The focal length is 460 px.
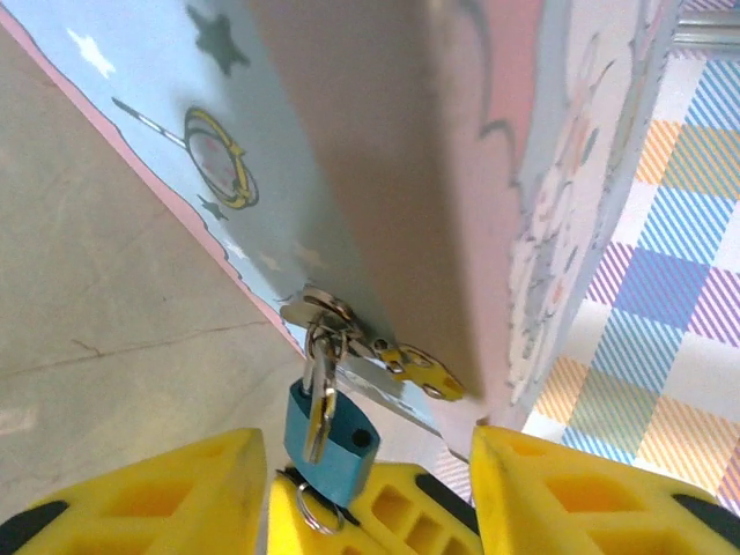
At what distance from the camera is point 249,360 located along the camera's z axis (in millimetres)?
140

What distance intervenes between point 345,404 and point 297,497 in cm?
3.4

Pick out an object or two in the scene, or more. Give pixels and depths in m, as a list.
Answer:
- padlock (330,444): 0.104 m

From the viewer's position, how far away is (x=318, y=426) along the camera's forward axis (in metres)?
0.10

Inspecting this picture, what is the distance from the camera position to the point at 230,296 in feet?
0.41

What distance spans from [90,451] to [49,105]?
0.08m

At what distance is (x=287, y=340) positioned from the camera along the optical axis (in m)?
0.15

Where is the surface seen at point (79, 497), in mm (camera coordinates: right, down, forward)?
(-40, 31, 64)

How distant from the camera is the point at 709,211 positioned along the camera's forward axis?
581 millimetres

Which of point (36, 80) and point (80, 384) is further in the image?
point (80, 384)

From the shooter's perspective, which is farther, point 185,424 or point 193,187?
point 185,424

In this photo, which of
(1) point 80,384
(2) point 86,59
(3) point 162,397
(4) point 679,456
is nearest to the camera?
(2) point 86,59

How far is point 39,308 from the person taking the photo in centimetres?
8.5

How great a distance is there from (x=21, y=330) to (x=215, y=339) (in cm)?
4.9

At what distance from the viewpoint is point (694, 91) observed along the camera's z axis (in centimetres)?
60.4

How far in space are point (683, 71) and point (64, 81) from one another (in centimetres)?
76.7

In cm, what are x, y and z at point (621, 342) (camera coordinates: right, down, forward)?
(34.9, 8.6, 61.0)

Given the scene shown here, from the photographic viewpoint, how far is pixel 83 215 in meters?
0.09
